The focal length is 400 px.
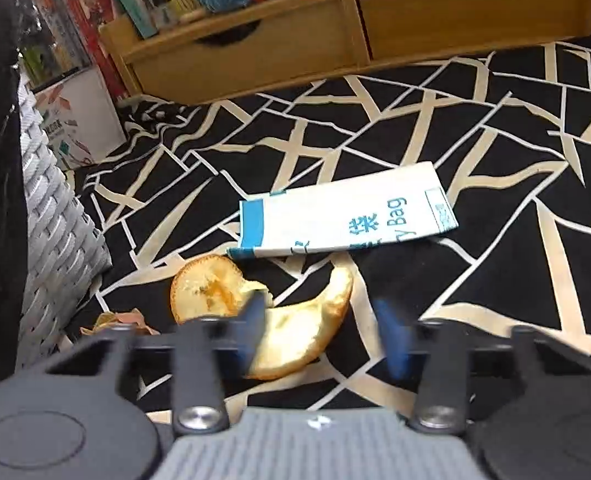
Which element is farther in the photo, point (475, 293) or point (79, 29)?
point (79, 29)

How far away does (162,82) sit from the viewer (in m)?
0.39

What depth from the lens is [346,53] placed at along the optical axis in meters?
0.35

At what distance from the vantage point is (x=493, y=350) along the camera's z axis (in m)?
0.08

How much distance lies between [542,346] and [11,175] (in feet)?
0.67

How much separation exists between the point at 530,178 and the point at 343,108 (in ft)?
0.52

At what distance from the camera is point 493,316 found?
149mm

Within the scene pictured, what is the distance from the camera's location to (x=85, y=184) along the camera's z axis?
0.35 m

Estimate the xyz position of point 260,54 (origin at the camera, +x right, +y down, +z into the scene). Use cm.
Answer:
(-3.5, -17.5, 36.1)

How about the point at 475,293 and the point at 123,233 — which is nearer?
the point at 475,293

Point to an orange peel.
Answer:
(309, 324)

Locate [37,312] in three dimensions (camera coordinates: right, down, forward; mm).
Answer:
(-140, 42, 189)

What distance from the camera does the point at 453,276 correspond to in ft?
0.56

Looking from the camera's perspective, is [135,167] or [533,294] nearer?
[533,294]

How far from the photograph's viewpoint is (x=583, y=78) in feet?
0.78

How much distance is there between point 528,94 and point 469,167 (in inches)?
3.71

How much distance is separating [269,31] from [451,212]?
10.08 inches

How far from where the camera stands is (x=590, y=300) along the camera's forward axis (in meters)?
0.14
